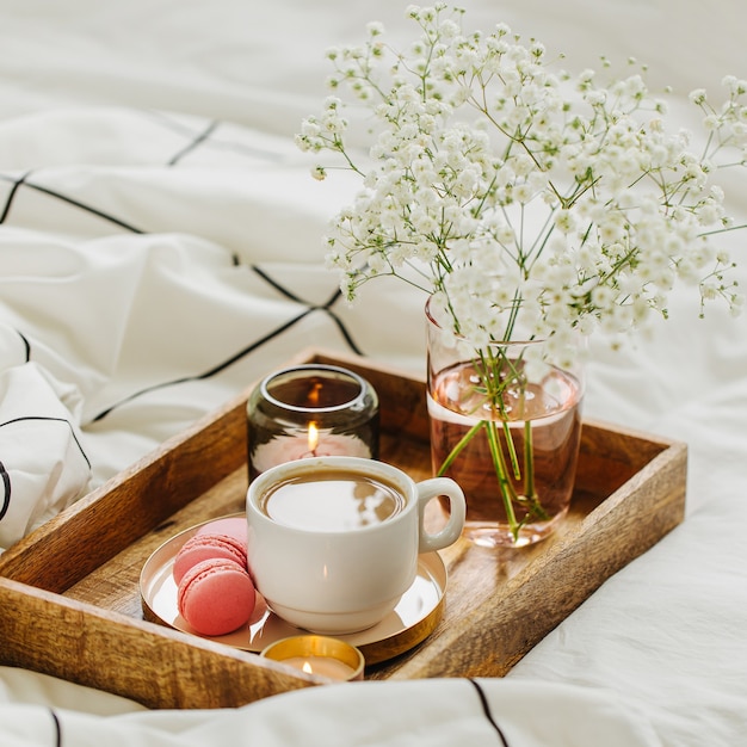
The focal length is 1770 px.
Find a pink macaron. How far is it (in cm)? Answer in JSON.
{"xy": [216, 597], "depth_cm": 88.4}
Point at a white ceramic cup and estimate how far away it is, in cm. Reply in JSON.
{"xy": [335, 553], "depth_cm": 85.8}
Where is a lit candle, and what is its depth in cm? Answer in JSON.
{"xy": [310, 417], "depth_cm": 99.2}
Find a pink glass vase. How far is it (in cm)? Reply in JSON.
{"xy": [502, 434], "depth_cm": 96.4}
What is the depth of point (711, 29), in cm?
135.8
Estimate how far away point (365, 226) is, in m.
0.877
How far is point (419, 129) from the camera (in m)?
0.877
